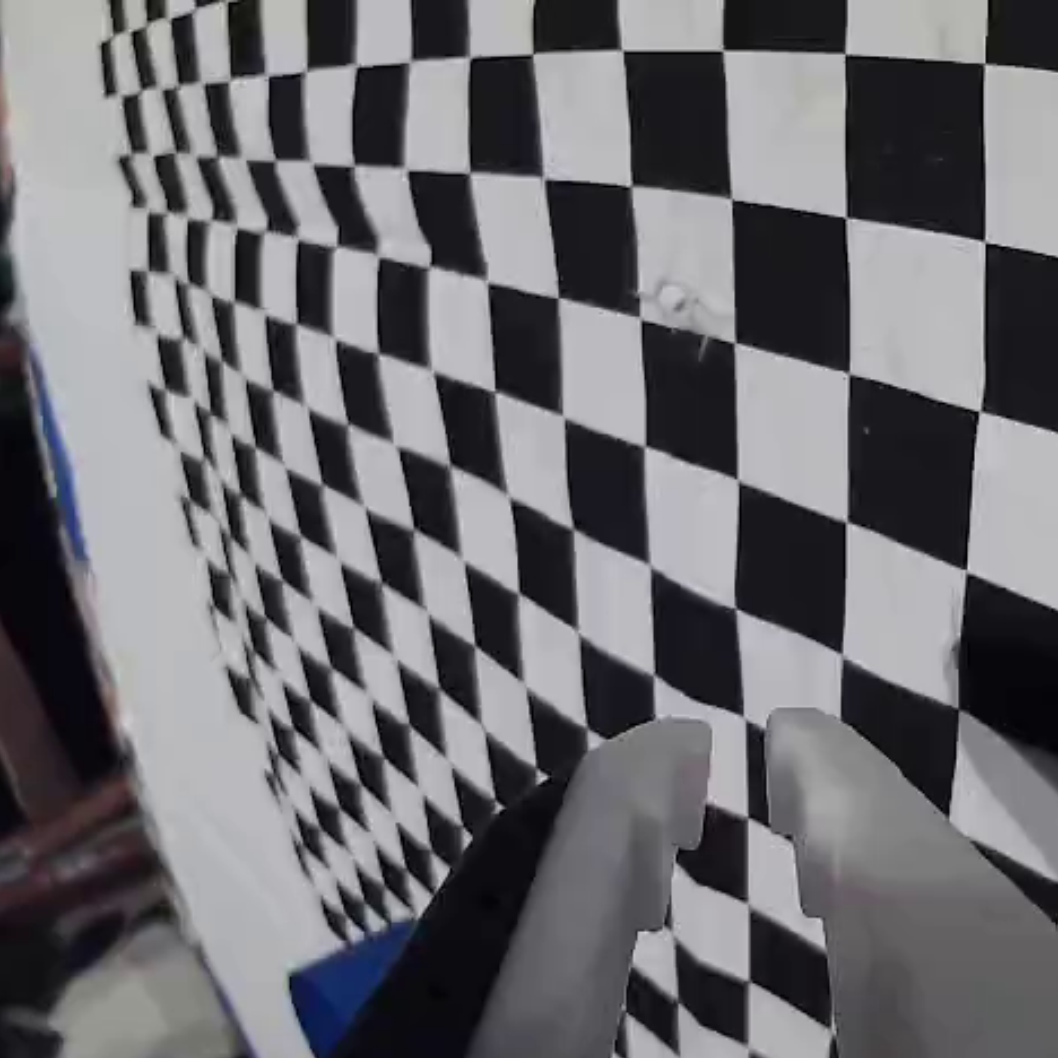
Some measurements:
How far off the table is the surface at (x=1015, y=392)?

About 0.000 m.

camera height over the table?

About 0.114 m.

